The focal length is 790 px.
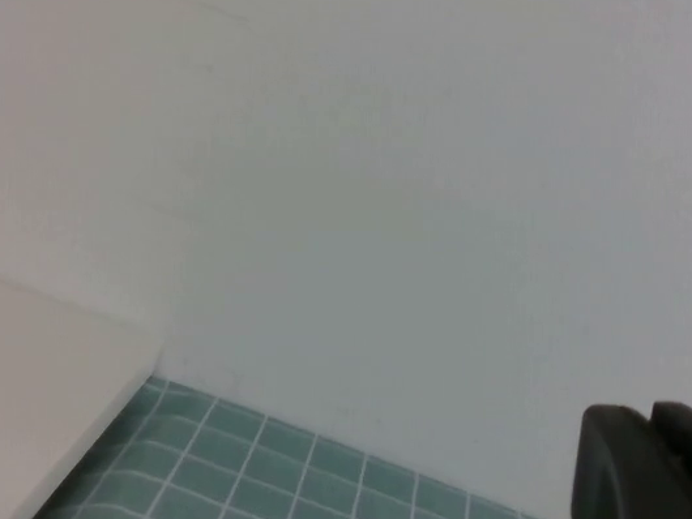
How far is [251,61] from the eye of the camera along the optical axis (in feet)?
2.06

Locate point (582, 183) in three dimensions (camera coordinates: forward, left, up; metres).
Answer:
(0.625, -0.185, 0.060)

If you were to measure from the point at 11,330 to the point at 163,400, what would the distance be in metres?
0.14

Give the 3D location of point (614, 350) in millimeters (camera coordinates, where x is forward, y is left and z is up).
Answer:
(676, -227, -77)

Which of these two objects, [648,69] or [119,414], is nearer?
[648,69]

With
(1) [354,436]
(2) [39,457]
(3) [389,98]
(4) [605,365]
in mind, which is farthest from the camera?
(1) [354,436]

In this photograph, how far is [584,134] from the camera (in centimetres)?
61.0

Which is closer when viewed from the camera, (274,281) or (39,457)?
(39,457)

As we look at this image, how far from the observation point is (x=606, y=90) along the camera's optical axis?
0.59 metres

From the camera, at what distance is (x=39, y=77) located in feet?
2.17

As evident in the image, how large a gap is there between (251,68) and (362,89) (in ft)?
0.29

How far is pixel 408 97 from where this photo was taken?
61.9 centimetres

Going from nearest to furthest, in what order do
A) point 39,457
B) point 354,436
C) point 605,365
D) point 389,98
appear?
point 39,457, point 389,98, point 605,365, point 354,436

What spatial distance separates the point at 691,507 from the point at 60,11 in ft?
2.14

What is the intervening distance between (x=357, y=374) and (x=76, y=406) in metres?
0.24

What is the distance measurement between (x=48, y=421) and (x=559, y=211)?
42.5cm

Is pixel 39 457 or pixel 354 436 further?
pixel 354 436

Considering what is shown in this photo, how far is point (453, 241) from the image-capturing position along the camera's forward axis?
0.66 meters

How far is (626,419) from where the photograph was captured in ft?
0.35

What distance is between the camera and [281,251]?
689 mm

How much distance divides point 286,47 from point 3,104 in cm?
25.2

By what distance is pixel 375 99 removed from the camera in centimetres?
62.4

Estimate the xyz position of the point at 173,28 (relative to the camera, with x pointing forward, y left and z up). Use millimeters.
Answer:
(628, 136, 183)
